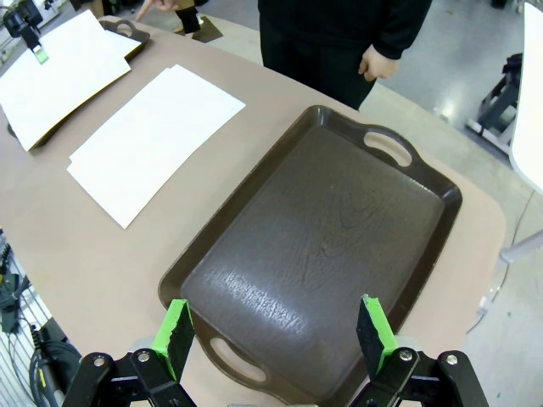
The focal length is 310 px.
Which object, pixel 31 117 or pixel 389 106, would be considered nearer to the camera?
pixel 31 117

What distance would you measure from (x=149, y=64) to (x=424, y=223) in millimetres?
558

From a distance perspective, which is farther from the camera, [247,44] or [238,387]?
[247,44]

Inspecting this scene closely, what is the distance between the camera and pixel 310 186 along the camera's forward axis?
0.40 m

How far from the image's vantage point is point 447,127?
123.9 centimetres

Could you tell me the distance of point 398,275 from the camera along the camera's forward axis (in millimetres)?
347

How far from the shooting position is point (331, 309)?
337mm

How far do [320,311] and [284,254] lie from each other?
0.08 m

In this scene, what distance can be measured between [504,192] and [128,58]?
4.787 feet

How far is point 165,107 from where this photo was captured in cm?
48.1

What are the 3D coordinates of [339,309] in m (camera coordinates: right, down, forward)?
(0.085, 0.110, 0.336)

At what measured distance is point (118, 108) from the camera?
1.631ft

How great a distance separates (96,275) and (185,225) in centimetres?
14.9

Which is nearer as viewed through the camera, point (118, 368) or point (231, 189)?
point (118, 368)

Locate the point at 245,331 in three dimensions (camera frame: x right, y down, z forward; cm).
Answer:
(-2.3, 13.5, 33.7)

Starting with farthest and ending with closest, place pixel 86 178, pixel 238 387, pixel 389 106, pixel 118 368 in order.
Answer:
pixel 389 106, pixel 86 178, pixel 238 387, pixel 118 368

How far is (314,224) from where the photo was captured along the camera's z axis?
378 millimetres

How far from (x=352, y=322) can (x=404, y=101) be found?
4.377 ft

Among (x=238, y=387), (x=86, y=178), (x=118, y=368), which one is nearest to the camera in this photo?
(x=118, y=368)

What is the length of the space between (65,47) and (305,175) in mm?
570

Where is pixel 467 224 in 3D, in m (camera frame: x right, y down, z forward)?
(0.281, 0.015, 0.369)

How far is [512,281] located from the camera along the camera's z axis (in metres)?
0.97

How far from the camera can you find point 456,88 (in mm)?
1344
